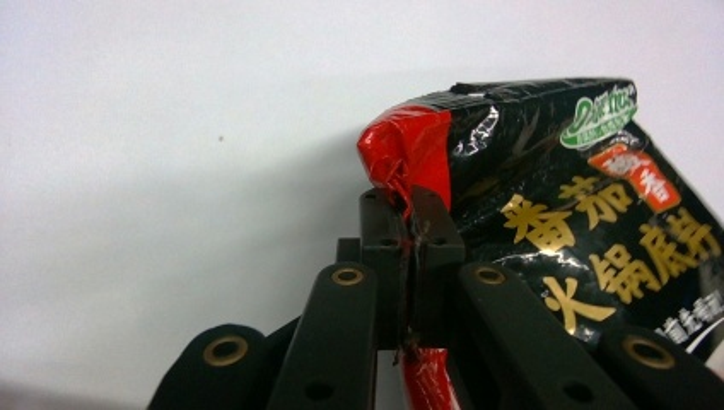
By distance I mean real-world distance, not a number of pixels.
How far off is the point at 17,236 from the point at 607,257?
0.193m

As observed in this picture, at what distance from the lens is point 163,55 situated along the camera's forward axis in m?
0.173

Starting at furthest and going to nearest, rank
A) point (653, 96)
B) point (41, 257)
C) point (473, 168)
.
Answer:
point (653, 96), point (41, 257), point (473, 168)

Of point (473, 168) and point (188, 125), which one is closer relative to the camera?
point (473, 168)

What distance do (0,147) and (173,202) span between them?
0.072 meters

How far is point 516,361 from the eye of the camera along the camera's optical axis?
52mm

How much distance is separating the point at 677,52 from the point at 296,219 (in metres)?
0.245

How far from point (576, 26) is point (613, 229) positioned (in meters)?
0.167

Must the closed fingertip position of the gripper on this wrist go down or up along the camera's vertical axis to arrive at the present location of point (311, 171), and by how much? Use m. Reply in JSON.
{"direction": "up", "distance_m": 0.022}

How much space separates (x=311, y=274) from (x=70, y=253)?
0.085 meters

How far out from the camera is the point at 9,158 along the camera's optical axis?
14.3cm

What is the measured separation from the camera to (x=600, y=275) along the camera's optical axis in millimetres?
101

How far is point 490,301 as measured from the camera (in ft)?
0.217

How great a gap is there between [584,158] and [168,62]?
7.05 inches

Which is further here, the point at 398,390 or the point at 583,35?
the point at 583,35

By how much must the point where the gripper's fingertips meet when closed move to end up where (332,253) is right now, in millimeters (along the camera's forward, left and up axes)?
(28, 21, -11)

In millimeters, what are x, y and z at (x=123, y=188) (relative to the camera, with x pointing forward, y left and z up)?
(143, 93, 7)

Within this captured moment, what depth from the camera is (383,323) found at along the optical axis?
8.2 cm

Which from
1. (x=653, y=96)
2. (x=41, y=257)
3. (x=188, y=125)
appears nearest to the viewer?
(x=41, y=257)

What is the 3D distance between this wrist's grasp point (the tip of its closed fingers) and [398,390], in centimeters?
5.0

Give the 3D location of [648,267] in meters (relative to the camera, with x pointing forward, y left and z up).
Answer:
(0.105, -0.081, -0.018)

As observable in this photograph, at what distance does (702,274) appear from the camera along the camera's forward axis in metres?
0.106

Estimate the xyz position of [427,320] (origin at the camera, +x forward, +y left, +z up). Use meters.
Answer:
(0.082, -0.015, -0.026)

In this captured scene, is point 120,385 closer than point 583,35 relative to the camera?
Yes

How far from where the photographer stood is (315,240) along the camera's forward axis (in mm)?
143

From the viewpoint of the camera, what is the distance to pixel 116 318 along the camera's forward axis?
4.85 inches

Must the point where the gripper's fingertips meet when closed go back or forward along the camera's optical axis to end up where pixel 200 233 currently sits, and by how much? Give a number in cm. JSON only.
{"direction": "forward", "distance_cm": 2.6}
